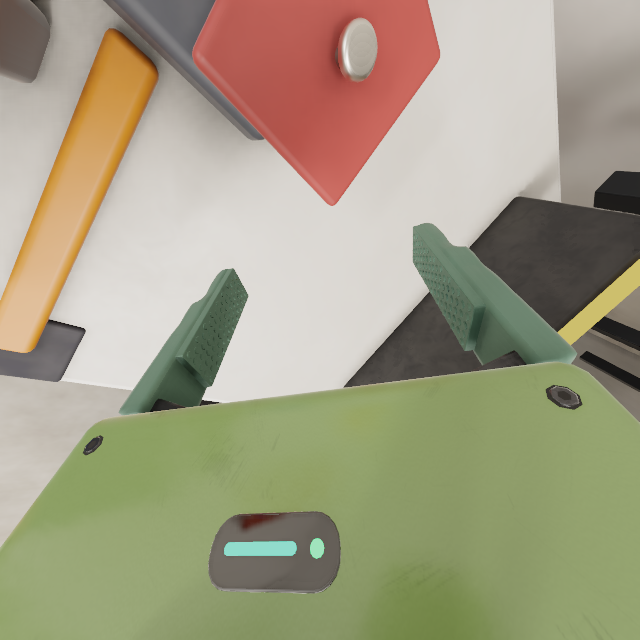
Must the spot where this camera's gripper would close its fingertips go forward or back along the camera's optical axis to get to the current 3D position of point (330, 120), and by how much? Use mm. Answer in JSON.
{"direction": "forward", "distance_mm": 45}

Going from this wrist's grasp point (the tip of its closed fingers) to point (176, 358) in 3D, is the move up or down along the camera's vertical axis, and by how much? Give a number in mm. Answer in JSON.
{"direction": "down", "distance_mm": 48}

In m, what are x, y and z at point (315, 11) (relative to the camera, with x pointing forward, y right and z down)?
(0.148, -0.003, -0.192)

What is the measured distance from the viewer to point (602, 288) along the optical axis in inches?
13.32

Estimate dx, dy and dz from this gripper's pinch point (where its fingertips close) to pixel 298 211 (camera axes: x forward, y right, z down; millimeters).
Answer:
(169, -29, -109)

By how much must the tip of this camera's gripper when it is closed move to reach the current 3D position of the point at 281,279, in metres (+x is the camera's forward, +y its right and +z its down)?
(0.213, -0.059, -0.028)

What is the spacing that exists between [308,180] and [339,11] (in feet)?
0.319

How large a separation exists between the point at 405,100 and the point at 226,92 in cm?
15.1

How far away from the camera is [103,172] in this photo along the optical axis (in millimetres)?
209

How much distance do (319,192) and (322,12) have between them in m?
0.103

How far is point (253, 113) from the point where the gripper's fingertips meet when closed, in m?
0.120

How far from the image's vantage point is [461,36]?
278 millimetres

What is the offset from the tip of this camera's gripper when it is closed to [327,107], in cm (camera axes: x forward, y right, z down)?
(3.9, 0.5, -12.9)

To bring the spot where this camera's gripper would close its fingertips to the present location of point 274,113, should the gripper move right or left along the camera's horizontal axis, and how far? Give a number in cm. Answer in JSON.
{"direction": "left", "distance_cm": 3.3}

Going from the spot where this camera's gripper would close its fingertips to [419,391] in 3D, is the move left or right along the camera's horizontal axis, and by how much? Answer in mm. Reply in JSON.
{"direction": "right", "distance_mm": 18}

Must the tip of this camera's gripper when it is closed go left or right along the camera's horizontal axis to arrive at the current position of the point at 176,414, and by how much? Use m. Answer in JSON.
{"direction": "left", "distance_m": 0.035}

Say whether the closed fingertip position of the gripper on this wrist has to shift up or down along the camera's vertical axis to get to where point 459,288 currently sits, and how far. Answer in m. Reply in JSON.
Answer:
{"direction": "down", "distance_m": 0.022}

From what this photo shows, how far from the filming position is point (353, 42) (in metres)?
0.148

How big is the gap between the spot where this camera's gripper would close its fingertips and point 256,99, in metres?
0.124

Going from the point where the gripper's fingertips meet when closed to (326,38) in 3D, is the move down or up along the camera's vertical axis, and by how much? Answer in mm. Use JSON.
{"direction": "up", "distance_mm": 154}
